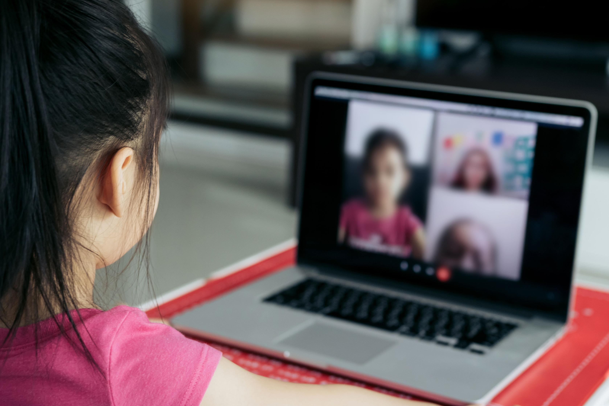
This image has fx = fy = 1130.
(1) Distance of the silver laptop seen at (423, 237) from the lens?
Solution: around 1.25 meters
(2) Find the true width of the silver laptop seen at (423, 237).
Solution: around 0.39 meters
